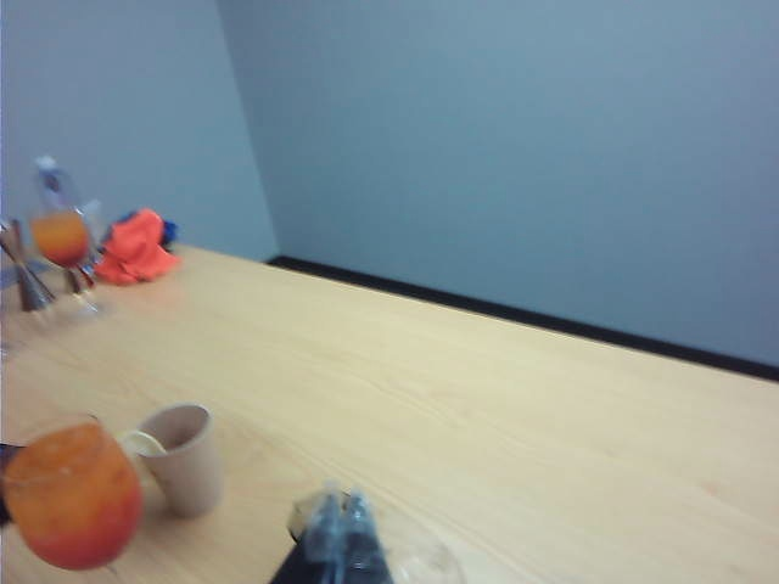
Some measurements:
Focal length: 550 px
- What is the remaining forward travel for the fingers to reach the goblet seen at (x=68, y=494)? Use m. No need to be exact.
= 0.17
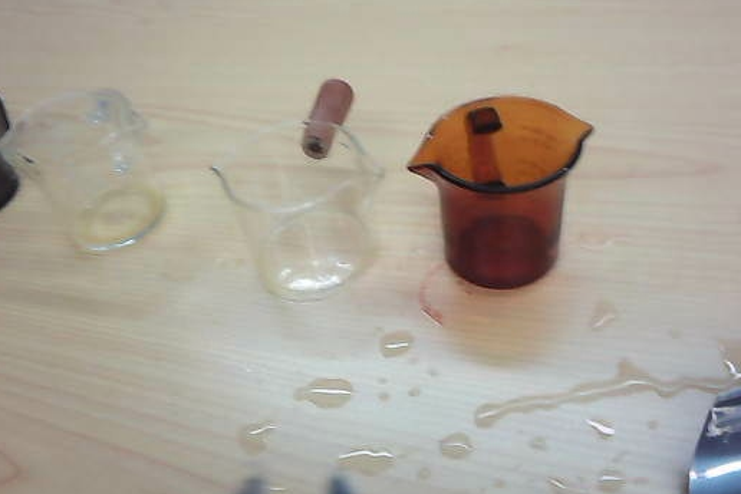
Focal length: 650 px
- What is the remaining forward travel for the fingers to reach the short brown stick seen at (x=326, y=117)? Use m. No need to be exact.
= 0.23
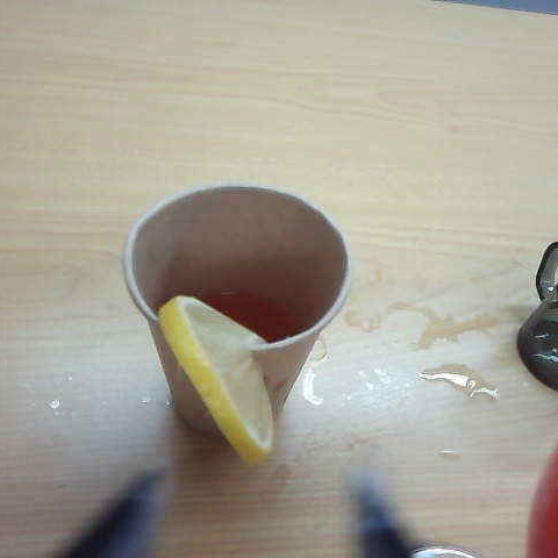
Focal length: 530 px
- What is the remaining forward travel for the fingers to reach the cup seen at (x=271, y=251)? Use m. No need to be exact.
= 0.13
